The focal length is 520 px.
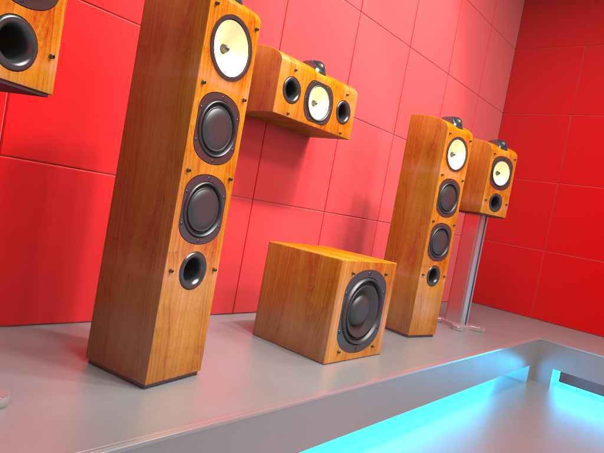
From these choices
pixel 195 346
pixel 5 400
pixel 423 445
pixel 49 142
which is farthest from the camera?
pixel 423 445

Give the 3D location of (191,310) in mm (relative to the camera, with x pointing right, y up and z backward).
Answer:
(-290, -222, -1379)

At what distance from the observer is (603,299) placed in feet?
11.6

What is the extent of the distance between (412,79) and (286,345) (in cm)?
185

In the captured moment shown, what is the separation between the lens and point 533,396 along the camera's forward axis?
272 centimetres

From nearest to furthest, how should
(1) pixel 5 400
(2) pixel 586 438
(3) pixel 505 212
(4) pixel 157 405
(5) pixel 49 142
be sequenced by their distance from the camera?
(1) pixel 5 400 → (4) pixel 157 405 → (5) pixel 49 142 → (2) pixel 586 438 → (3) pixel 505 212

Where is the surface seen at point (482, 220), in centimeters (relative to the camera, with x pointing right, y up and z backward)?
(99, 3, -287)

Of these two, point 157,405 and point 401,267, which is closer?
point 157,405

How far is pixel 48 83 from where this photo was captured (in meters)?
1.04

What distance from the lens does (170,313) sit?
1310mm

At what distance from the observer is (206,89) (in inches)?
50.4

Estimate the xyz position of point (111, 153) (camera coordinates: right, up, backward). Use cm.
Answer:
(-63, 24, -172)

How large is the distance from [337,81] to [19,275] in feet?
4.55

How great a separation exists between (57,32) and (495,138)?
3.64 metres

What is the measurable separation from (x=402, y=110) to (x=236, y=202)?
4.33 feet

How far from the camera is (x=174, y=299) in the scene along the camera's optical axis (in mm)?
1315

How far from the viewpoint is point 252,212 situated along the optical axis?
2.24 m

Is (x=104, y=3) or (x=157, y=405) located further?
(x=104, y=3)

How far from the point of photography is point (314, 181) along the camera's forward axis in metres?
2.52

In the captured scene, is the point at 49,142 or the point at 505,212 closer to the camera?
the point at 49,142

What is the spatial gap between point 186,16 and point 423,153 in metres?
1.46

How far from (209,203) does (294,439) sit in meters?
0.67

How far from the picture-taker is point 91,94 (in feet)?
5.37
